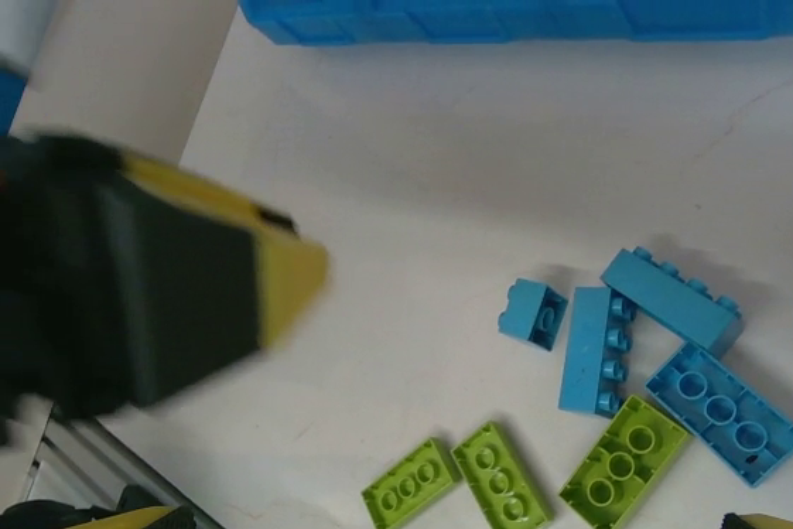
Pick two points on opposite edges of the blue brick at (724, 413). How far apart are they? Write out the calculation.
Physical size ≈ 3.1 cm
Edge pixels: (701, 439), (748, 388)
Size in the image = √((748 - 701)² + (439 - 388)²) = 69 px
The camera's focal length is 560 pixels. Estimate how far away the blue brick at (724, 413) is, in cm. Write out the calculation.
Distance from the camera = focal length · physical size / size in the image = 560 · 3.1 / 69 = 25.2 cm
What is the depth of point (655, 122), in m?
0.314
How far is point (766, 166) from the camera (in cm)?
27.6
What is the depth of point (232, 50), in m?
0.600
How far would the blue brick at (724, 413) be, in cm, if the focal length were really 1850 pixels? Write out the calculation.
Distance from the camera = focal length · physical size / size in the image = 1850 · 3.1 / 69 = 83.1 cm
